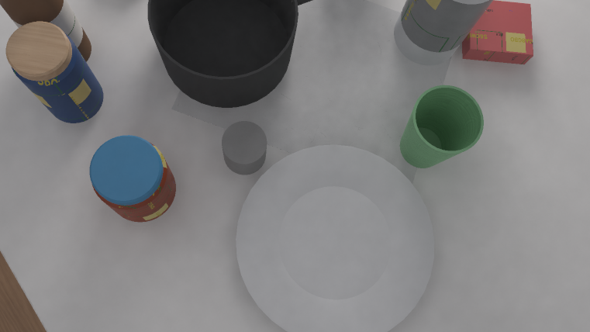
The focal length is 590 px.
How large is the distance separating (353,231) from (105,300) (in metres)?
0.295

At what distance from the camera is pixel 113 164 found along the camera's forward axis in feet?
1.978

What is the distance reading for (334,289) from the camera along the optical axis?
0.683 metres

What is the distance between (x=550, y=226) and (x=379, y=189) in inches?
8.70

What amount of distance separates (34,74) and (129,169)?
0.130 m

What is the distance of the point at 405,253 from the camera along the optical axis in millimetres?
695

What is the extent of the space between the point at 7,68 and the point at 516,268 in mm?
669

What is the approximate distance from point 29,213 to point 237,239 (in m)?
0.243

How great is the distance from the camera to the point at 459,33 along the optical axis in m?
0.689

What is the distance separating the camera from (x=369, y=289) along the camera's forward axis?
68.6 centimetres

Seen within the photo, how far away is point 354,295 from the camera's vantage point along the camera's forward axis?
0.683 meters

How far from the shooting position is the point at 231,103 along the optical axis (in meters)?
0.722

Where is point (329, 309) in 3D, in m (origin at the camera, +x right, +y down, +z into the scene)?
(0.040, 0.164, 0.673)

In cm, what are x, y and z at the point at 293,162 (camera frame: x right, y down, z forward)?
(-0.2, -0.4, 71.0)

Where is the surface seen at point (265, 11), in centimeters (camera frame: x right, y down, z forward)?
(-3.9, -20.3, 77.1)

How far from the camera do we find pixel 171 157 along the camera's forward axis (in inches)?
28.15

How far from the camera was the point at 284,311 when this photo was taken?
0.665 meters

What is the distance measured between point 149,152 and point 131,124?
129mm
